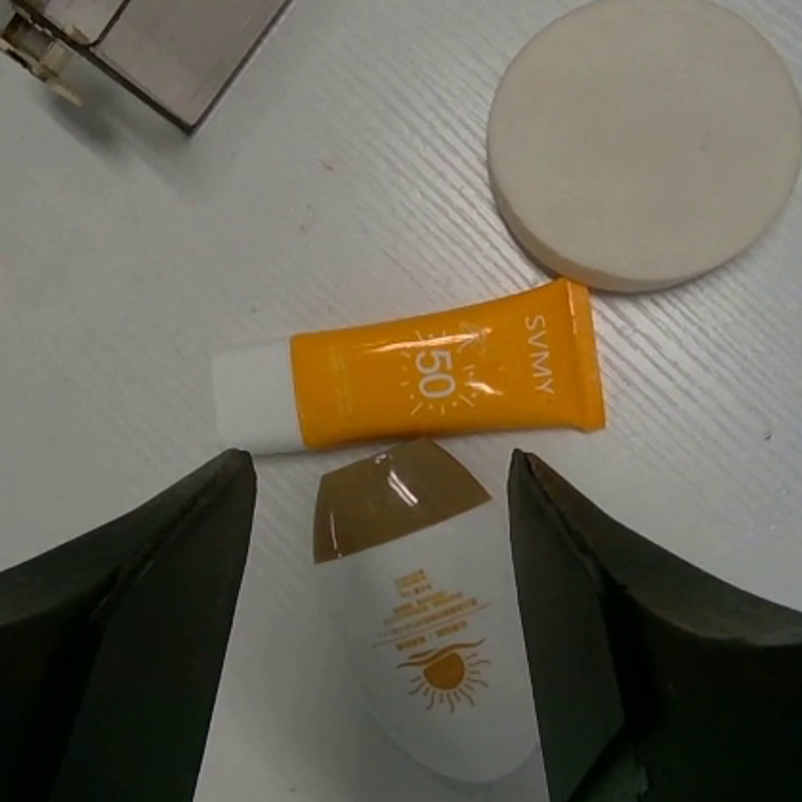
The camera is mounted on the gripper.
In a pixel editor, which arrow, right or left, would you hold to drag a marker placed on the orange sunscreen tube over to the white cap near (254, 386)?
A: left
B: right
A: left
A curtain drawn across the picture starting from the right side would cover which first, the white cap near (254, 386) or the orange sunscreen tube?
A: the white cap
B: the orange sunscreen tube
B: the orange sunscreen tube
